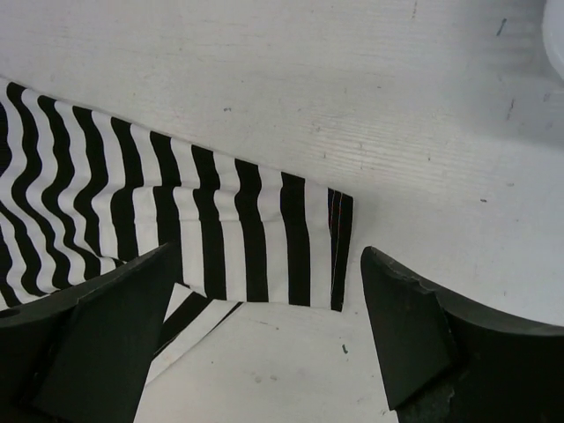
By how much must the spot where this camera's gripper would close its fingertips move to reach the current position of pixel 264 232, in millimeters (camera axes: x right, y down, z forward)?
(-9, -3, 158)

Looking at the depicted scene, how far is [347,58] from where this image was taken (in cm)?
27.9

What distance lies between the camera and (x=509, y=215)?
259 millimetres

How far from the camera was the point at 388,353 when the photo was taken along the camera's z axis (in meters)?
0.114

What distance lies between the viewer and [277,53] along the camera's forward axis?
293 mm

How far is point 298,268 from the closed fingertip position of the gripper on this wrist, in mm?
158

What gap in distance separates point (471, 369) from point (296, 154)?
247 mm

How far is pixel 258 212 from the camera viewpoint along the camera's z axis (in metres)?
0.306

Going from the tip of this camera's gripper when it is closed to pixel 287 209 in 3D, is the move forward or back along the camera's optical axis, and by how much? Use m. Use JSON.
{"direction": "forward", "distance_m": 0.150}

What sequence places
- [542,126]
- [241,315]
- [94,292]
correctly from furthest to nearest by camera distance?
1. [241,315]
2. [542,126]
3. [94,292]

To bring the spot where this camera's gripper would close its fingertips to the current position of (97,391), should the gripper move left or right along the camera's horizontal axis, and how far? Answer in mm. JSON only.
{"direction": "left", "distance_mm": 41}

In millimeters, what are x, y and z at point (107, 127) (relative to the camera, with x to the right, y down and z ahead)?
(-172, -88, 339)

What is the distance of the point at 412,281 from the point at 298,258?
20.2cm

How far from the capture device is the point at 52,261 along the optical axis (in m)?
0.368

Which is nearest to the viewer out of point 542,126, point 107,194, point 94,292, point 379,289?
point 94,292

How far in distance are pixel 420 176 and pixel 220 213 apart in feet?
0.566

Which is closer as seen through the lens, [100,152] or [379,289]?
[379,289]

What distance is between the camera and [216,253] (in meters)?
0.317

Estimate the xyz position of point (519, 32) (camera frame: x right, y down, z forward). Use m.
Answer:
(0.172, -0.134, 0.248)

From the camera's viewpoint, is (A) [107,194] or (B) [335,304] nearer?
(B) [335,304]

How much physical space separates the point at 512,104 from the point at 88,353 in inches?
11.81

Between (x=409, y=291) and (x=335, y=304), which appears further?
(x=335, y=304)

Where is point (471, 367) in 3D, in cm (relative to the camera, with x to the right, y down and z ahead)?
(3.5, 2.8, 6.4)

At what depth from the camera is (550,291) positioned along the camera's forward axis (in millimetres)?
256

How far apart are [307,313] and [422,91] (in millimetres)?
206

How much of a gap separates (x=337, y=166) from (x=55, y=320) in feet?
0.800

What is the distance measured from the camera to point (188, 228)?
0.318 m
